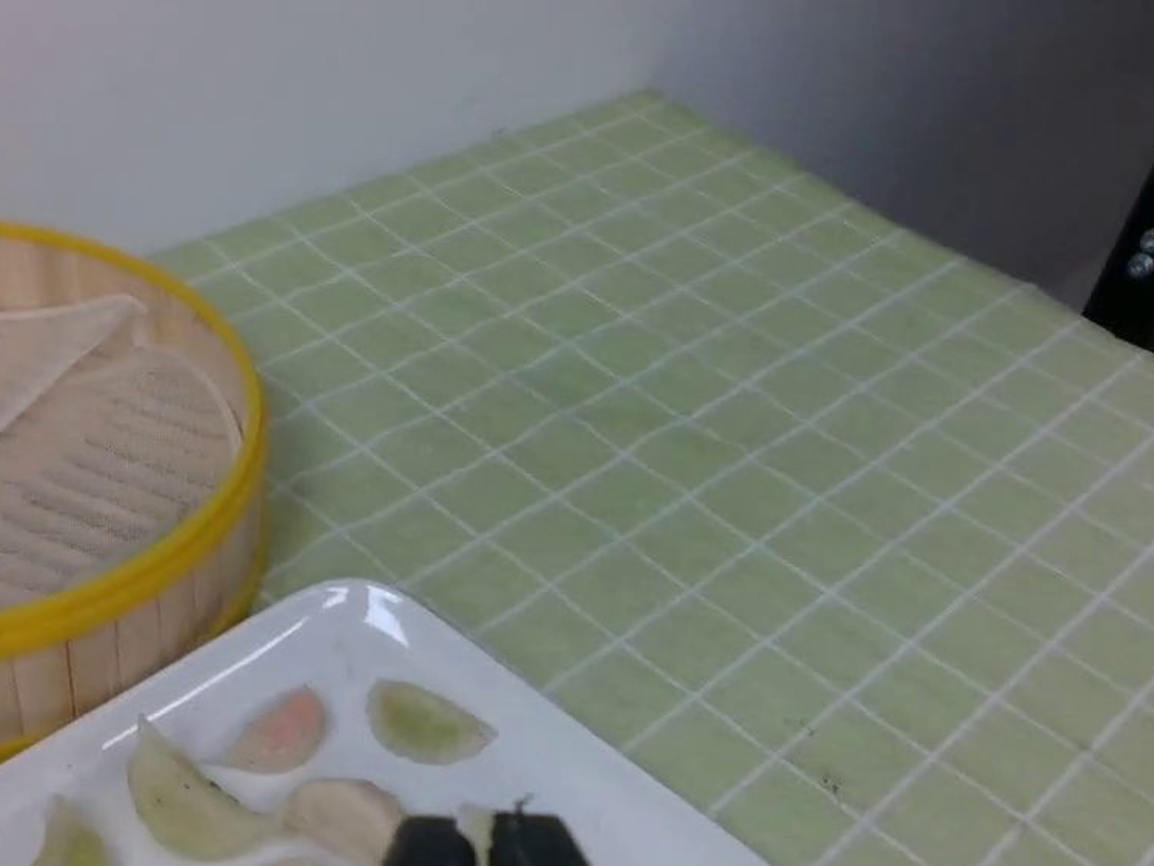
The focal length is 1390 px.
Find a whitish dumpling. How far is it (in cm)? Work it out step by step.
Pixel: (199, 822)
Opposite edges: (129, 763), (243, 853)
Apparent size = √((243 - 129)² + (853 - 763)²) = 145 px
True size ≈ 4.8 cm
Depth = focal length · true size / apparent size = 1390 · 4.8 / 145 = 46.0 cm
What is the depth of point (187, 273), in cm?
73.9
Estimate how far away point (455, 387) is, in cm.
69.0
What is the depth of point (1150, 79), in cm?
161.8
